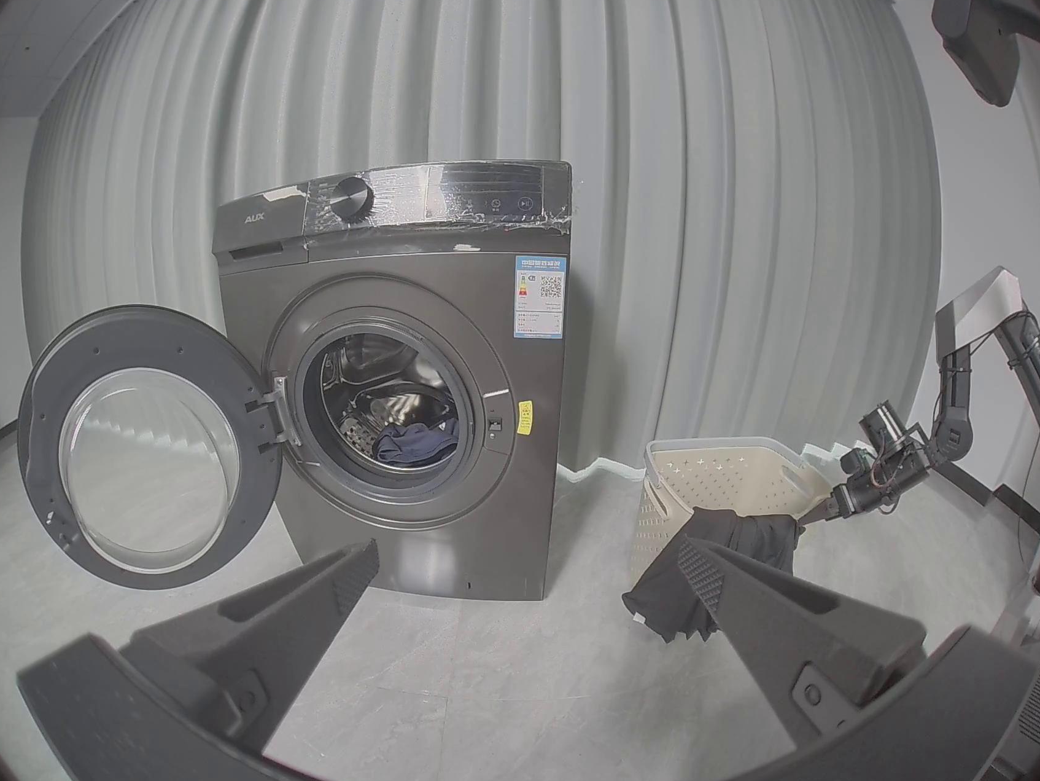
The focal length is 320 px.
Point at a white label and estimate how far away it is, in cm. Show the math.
Location: (541, 278)
Opposite edges: (538, 337), (540, 256)
Size in the image = √((540 - 538)² + (337 - 256)²) = 81 px
Physical size ≈ 10.8 cm
Distance = focal length · physical size / size in the image = 320 · 10.8 / 81 = 42.7 cm
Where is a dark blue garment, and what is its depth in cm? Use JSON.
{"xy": [418, 442], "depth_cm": 68.5}
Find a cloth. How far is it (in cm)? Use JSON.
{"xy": [663, 599], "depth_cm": 46.8}
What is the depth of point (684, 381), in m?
1.06
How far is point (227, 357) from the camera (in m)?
0.38
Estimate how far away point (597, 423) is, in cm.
111.0
